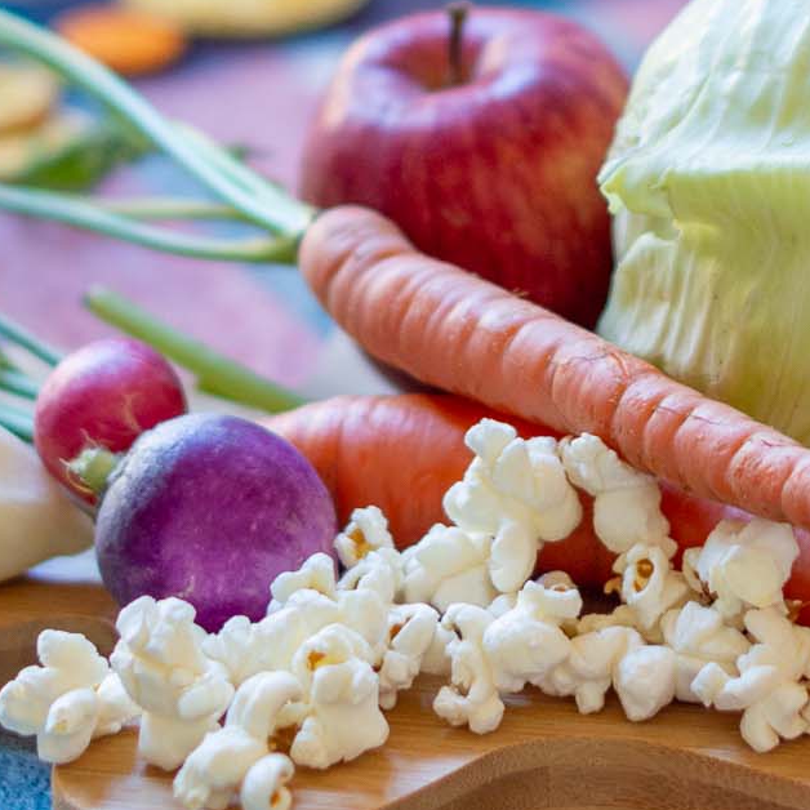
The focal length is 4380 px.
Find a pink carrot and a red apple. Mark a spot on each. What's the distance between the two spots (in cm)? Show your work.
Pink carrot: at (684, 422), depth ≈ 85.7 cm
Red apple: at (480, 145), depth ≈ 92.7 cm
Gap across the image ≈ 6.4 cm
Depth gap = 92.7 - 85.7 = 7.0 cm
Distance = √(gap across the image² + depth gap²) = √(6.4² + 7.0²) = 9.5 cm
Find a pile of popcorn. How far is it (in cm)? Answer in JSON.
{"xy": [559, 653], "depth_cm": 85.3}
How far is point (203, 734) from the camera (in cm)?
84.0
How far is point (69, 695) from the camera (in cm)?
84.7
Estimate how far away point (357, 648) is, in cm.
84.6
